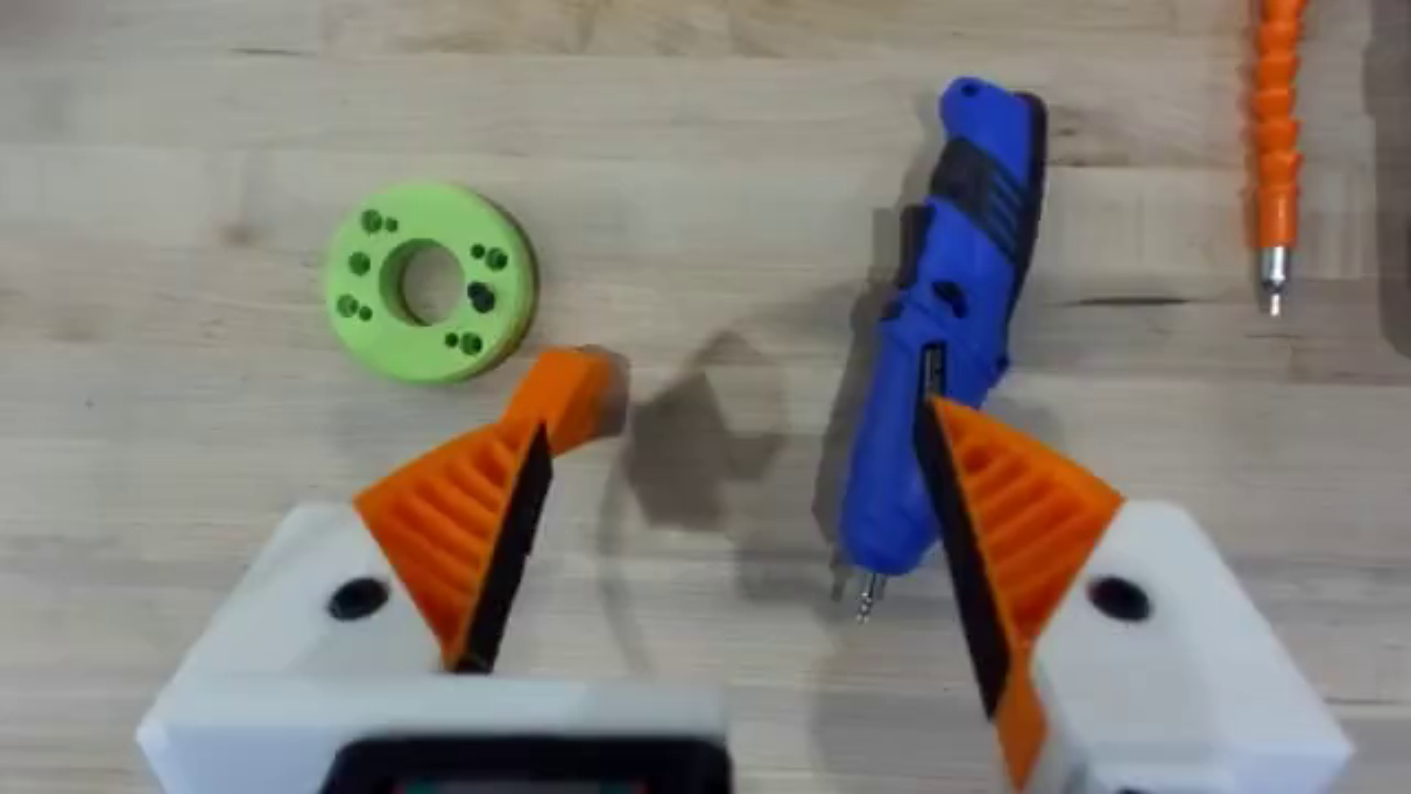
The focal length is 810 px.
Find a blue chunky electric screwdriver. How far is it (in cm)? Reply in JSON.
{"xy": [973, 228], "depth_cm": 32.1}
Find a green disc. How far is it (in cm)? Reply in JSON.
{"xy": [424, 212], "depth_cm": 35.0}
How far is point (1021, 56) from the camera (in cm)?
35.5
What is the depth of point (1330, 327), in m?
0.352
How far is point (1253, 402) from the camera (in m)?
0.355
